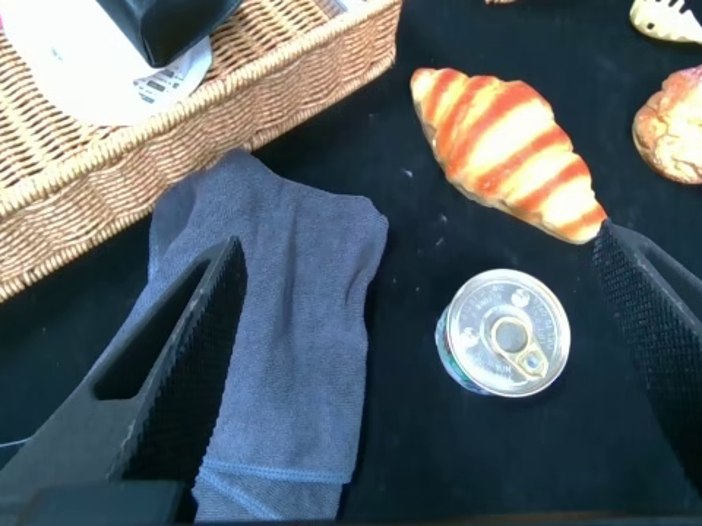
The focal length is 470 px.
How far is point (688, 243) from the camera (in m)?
0.316
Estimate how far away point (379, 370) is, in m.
0.264
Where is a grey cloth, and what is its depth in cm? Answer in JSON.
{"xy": [278, 462], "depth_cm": 23.1}
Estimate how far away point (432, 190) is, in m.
0.305
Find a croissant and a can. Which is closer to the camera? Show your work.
Croissant: pixel (502, 146), depth ≈ 27.7 cm
Can: pixel (502, 328), depth ≈ 24.6 cm
Depths: 24.6 < 27.7
Closer: can
